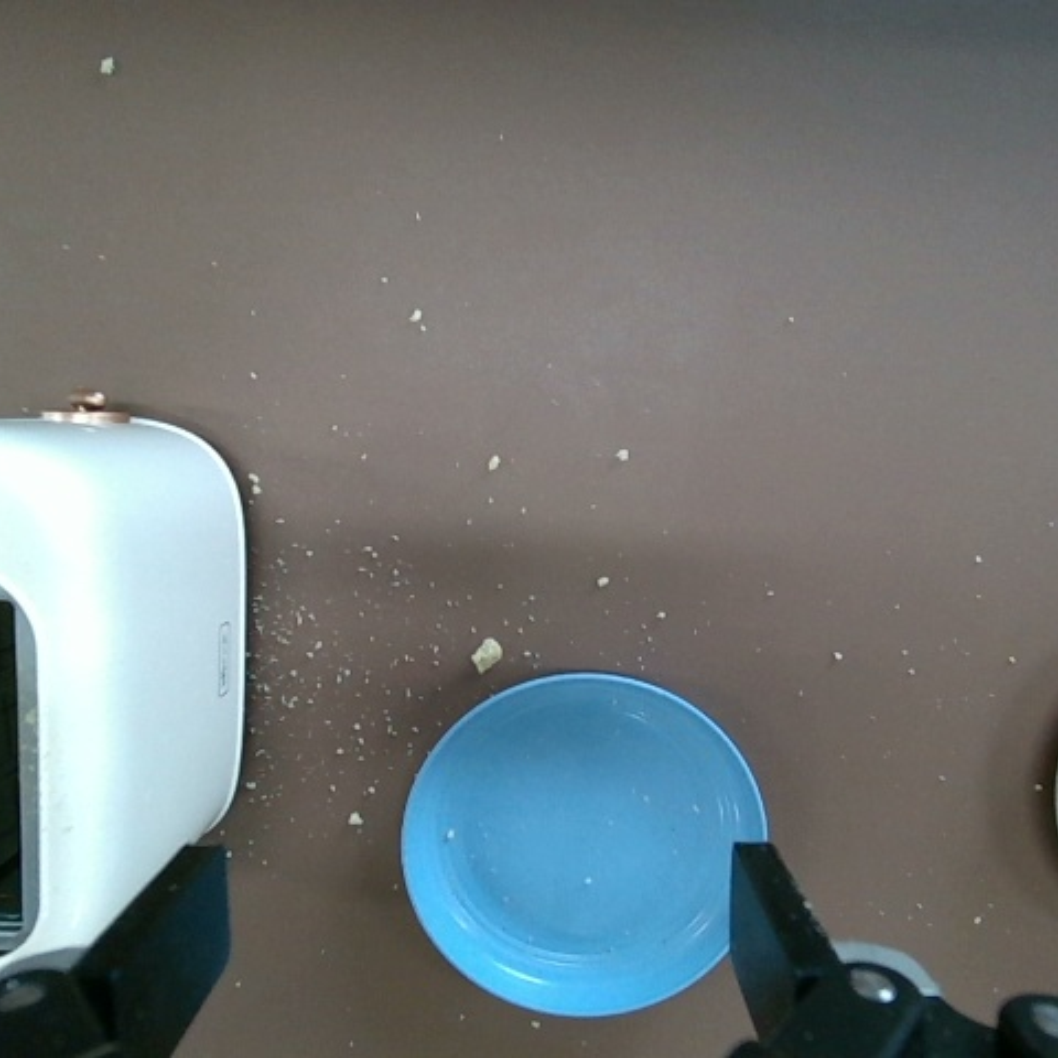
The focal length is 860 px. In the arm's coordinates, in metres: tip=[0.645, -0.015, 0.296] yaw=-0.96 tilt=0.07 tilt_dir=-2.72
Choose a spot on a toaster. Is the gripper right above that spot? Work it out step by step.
Toaster: at (65, 642)
Where the gripper would land: (524, 568)
Error right in the image ≈ -0.161 m
Error up in the image ≈ 0.008 m (as if seen from straight overhead; perspective puts the point's pixel below the landing spot)
Image right, in the arm's axes = (cos(yaw), sin(yaw)) = (cos(-0.96), sin(-0.96)) = (0.574, -0.819)
Image up, in the arm's axes = (-sin(yaw), cos(yaw)) = (0.819, 0.574)
Move = error right * image right + error up * image up = -0.161 * (0.574, -0.819) + 0.008 * (0.819, 0.574) = (-0.086, 0.136) m
Goal = tip + move = (0.645, -0.015) + (-0.086, 0.136) = (0.559, 0.121) m
Length of the move = sqrt((-0.086)^2 + 0.136^2) = 0.161 m
Lined up (within 0.02 m)? 0.161 >= 0.02, so no
